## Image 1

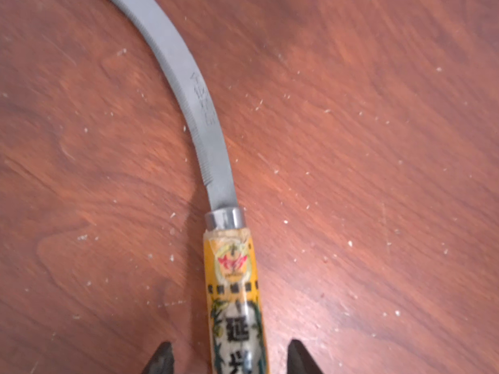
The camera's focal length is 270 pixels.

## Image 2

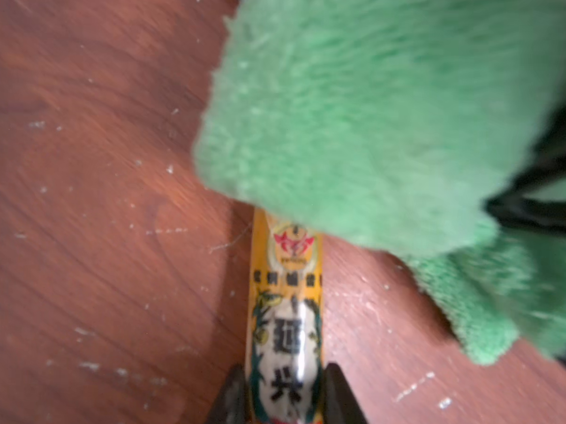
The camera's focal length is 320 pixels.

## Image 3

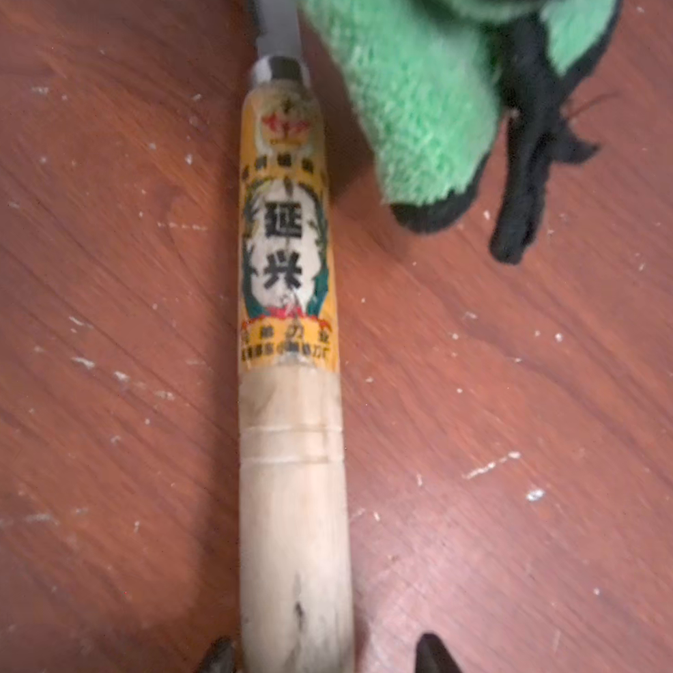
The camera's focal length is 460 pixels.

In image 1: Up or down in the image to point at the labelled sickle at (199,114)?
up
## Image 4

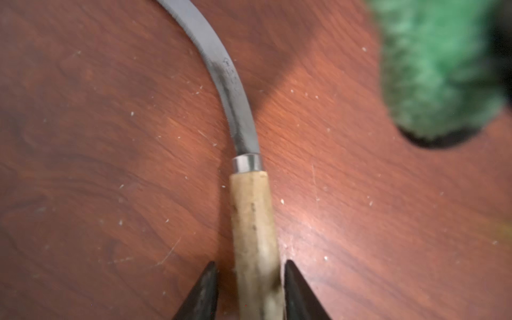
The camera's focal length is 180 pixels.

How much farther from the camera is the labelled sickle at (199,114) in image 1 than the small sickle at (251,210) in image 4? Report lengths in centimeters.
3.6cm
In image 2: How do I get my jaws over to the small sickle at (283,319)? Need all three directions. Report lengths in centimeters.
0.1cm to the left, 2.7cm up, 0.5cm back
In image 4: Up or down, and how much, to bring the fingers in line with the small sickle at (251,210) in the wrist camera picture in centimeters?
3.1cm up
